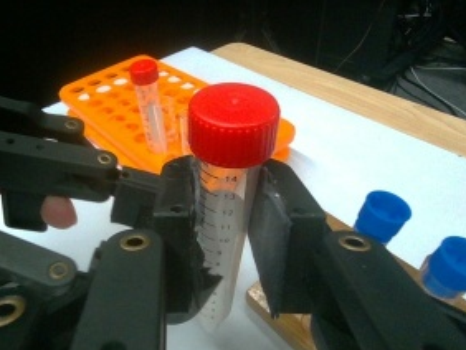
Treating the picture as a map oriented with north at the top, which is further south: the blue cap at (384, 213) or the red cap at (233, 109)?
the blue cap
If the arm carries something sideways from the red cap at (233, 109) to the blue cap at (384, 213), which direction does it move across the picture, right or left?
right
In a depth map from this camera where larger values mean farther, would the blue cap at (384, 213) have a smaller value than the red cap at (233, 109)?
no
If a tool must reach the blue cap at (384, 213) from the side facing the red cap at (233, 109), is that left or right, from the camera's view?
left
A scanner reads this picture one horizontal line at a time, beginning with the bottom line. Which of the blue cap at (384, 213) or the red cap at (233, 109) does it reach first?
the blue cap
